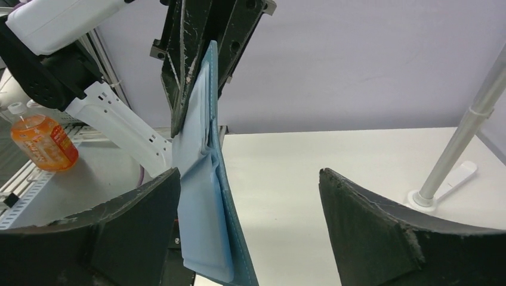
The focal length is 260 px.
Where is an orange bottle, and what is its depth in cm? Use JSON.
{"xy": [39, 136], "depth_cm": 63.8}
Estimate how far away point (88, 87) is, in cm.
40.2
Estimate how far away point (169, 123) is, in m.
0.833
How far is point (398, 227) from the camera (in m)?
0.068
